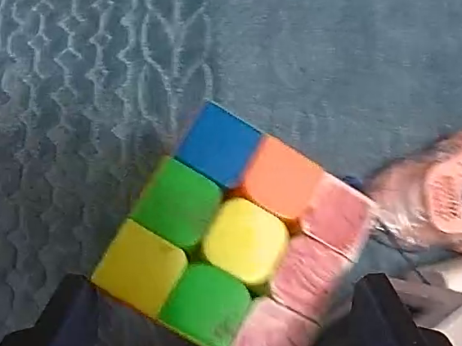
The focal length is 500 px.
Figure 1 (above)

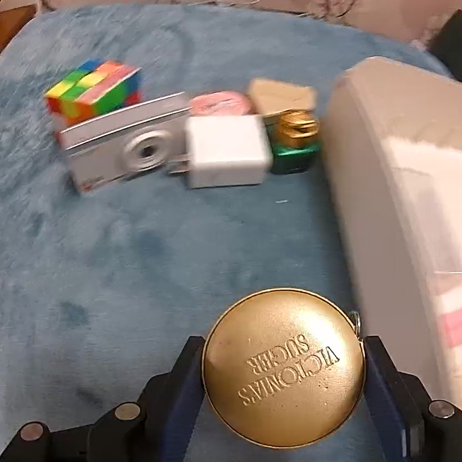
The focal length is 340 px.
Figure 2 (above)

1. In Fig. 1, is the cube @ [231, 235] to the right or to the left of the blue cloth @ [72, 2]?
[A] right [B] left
[A]
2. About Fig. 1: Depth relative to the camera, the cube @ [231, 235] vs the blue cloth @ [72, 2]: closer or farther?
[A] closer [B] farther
[A]
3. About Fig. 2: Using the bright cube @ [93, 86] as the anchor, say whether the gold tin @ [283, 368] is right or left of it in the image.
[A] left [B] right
[B]
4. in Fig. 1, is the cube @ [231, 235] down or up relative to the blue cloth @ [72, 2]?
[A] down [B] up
[A]
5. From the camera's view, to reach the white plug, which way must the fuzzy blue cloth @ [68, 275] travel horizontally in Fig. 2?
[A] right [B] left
[A]
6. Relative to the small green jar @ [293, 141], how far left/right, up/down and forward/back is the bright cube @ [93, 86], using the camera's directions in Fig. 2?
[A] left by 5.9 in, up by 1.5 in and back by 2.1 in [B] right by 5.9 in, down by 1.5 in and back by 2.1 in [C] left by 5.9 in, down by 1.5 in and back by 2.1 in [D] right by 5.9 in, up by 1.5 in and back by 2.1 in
[A]
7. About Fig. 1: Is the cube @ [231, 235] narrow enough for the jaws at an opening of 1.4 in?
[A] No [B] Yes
[B]
